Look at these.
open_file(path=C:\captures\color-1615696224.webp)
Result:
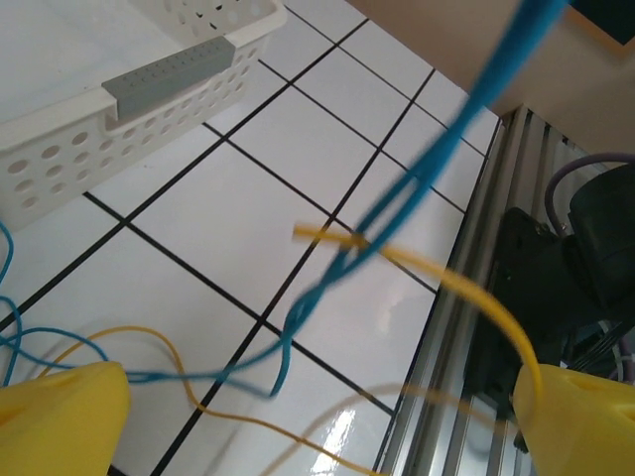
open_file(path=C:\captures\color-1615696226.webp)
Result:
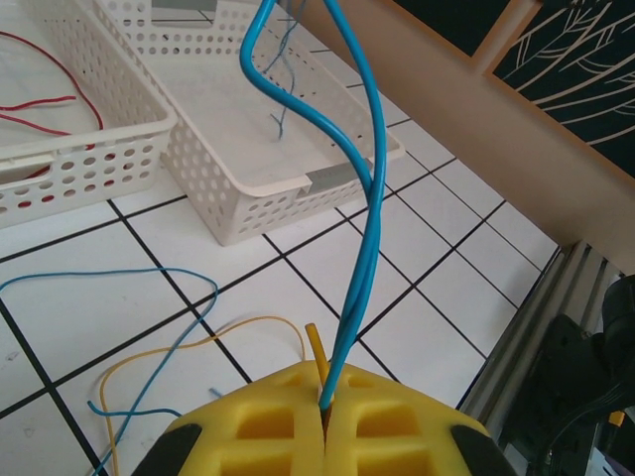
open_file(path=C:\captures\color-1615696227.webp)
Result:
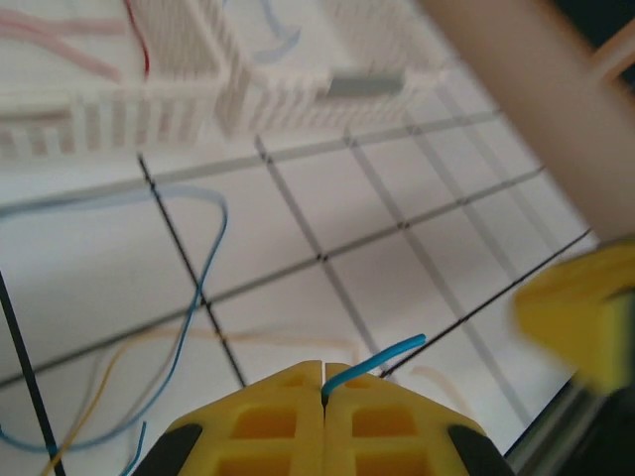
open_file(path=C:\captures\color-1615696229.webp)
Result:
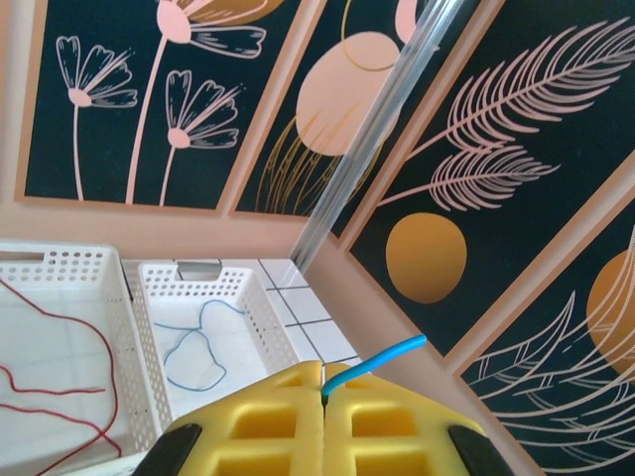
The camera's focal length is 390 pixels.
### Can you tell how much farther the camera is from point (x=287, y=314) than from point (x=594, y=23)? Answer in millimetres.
236 millimetres

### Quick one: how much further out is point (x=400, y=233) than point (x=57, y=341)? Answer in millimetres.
281 millimetres

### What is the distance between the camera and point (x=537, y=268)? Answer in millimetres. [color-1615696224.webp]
285 millimetres

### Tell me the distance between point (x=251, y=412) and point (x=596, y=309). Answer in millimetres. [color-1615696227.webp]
121 millimetres

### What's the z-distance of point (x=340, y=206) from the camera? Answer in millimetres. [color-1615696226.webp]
443 millimetres

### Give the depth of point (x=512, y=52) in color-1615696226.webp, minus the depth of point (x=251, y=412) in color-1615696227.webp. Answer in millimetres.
508 millimetres

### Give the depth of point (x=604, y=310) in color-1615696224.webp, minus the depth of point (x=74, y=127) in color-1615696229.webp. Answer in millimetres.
-293 millimetres

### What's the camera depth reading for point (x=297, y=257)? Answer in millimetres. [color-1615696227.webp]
306 millimetres

